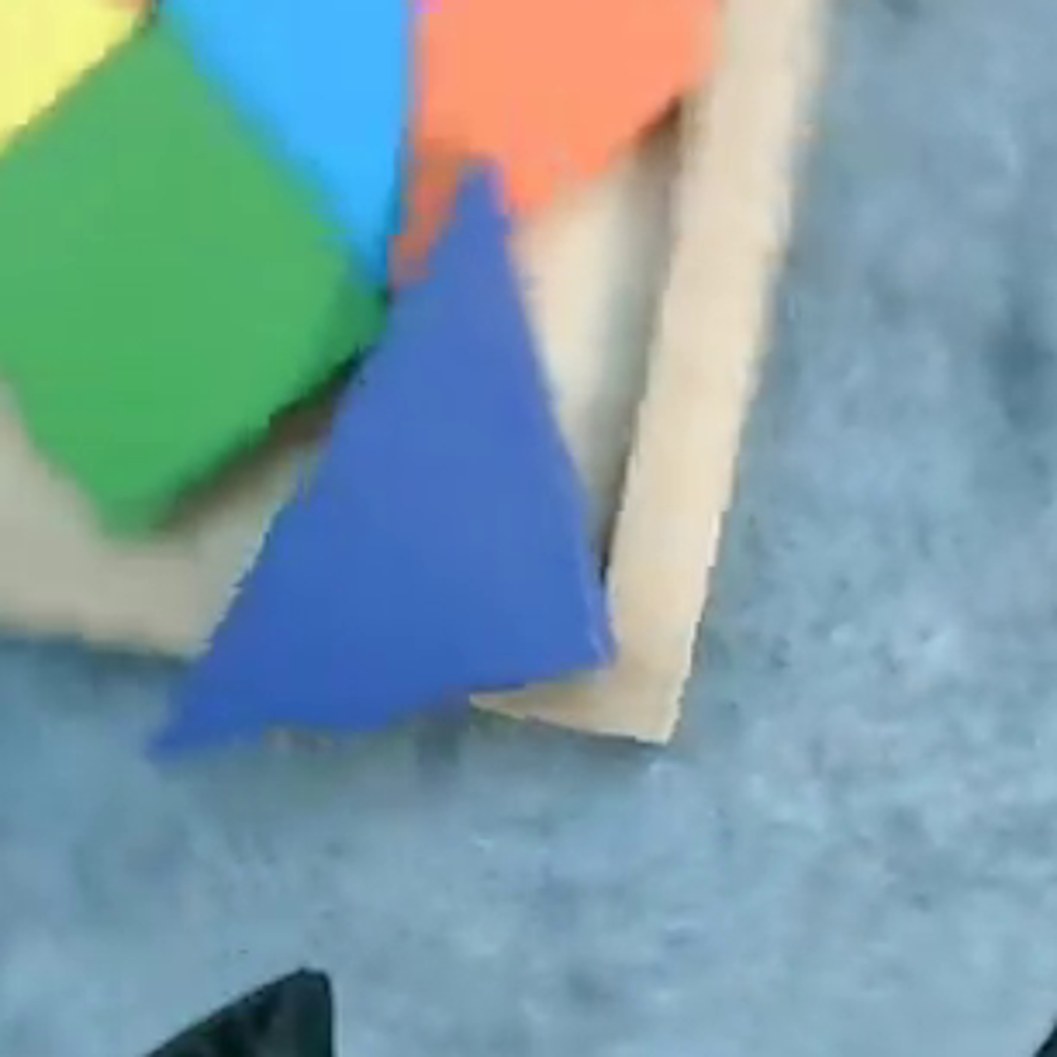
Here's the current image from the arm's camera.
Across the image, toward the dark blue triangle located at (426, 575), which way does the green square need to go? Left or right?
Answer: Right.
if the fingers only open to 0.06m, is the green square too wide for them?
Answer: Nope.
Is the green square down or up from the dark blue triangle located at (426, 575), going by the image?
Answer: Up.
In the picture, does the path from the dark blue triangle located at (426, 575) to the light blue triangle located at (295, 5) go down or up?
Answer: Up.
